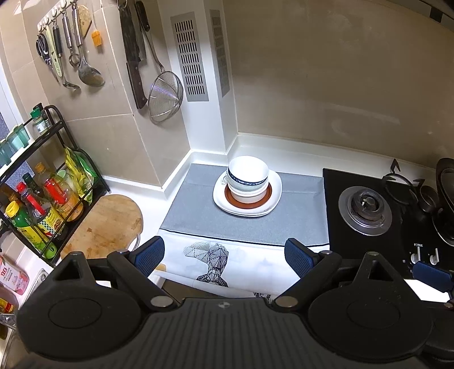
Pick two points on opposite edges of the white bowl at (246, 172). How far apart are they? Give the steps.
Physical size ≈ 11.8 cm
Opposite edges: (227, 173), (268, 173)
Apparent size = 268 − 227 = 41 px
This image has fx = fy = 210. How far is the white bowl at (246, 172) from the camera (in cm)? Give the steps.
Distance = focal length × physical size ÷ apparent size = 210 × 11.8 ÷ 41 = 60.4 cm
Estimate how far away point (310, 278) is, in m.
0.072
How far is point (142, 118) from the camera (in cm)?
52.4
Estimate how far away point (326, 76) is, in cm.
57.8
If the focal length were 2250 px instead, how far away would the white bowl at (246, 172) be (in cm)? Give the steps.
Distance = focal length × physical size ÷ apparent size = 2250 × 11.8 ÷ 41 = 647.6 cm
